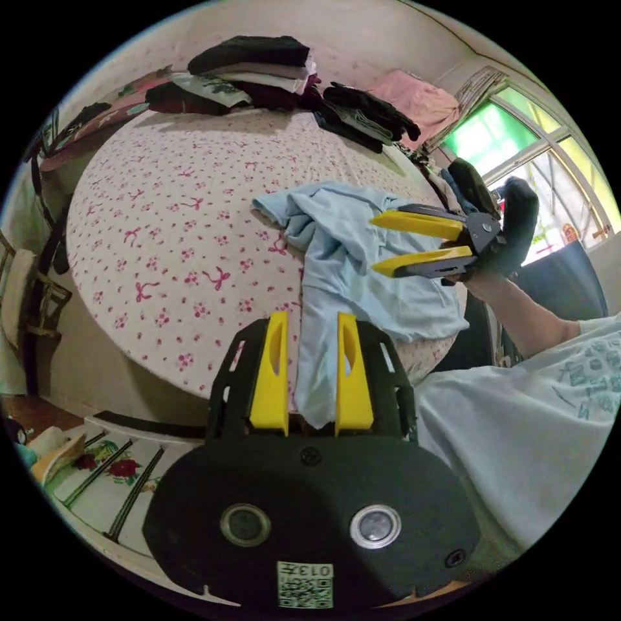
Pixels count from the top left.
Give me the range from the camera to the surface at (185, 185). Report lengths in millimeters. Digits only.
207

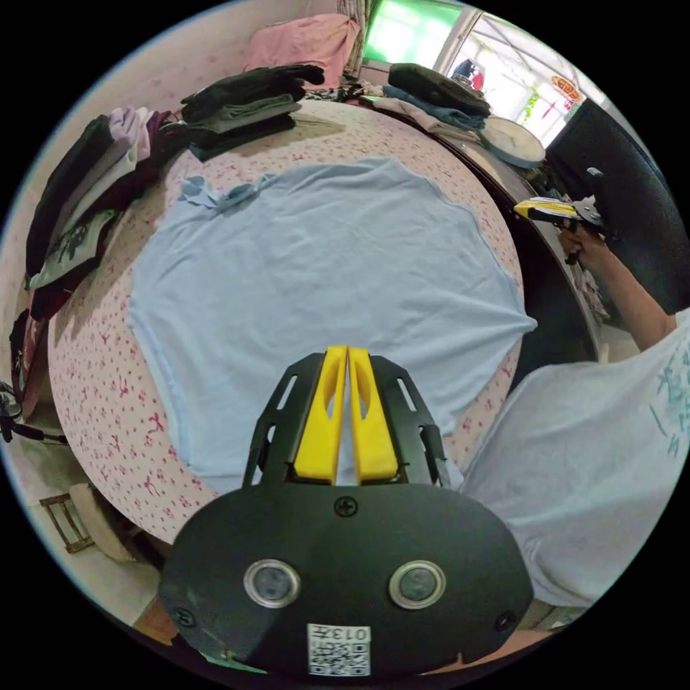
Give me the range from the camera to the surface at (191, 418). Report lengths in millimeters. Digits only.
197

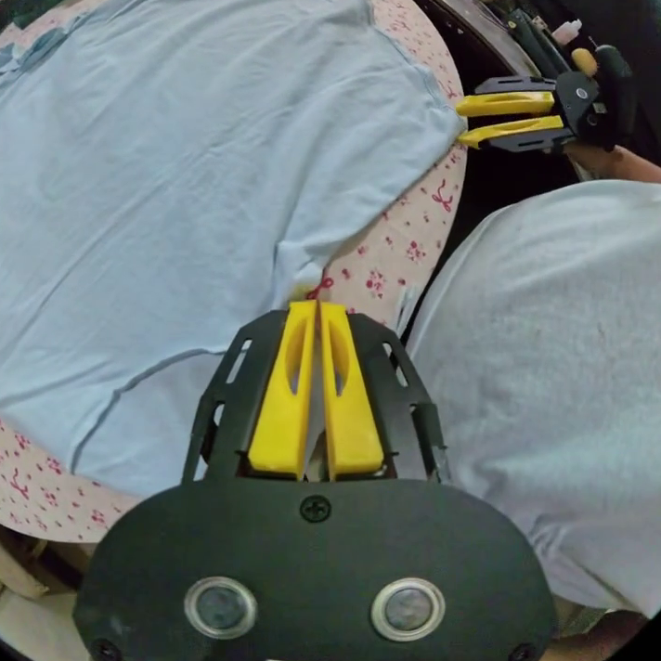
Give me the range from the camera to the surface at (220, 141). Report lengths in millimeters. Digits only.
156

